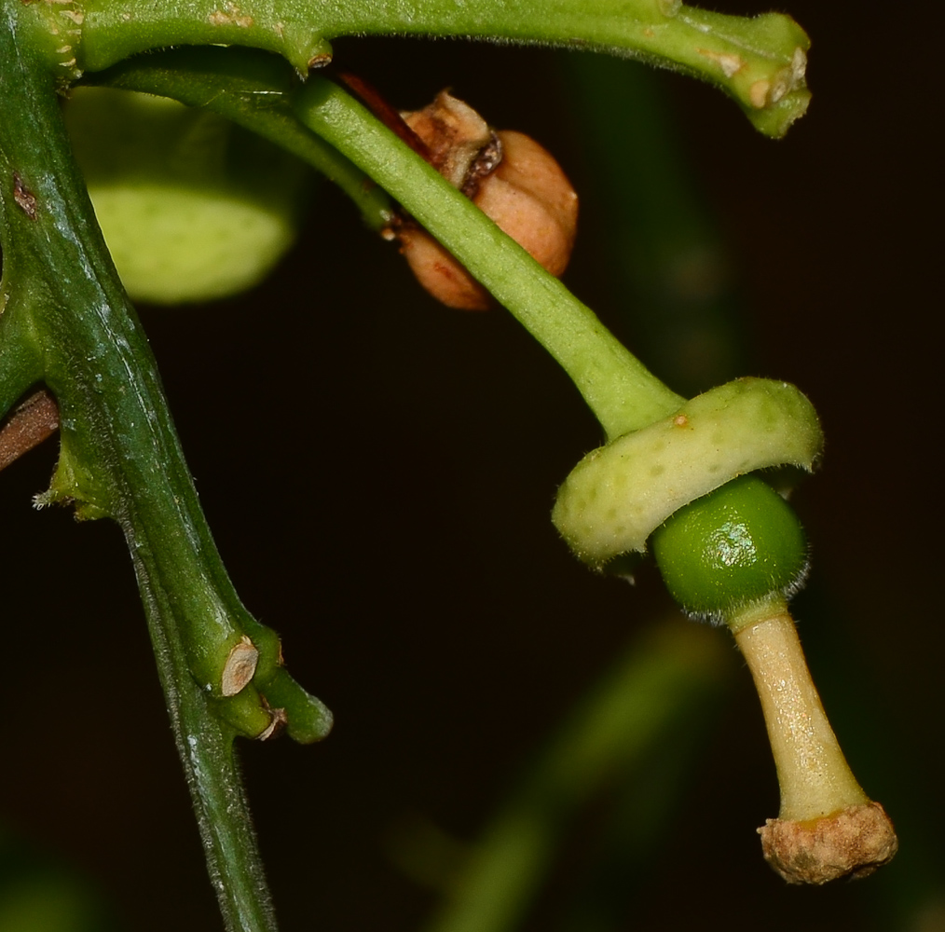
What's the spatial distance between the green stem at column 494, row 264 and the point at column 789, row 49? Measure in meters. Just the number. 0.012
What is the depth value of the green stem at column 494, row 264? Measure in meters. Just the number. 0.074
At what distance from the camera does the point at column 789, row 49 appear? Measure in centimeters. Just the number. 7.2
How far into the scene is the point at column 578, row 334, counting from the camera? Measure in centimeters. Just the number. 7.5
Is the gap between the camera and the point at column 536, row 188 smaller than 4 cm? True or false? False
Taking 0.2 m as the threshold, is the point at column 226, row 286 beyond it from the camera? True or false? False
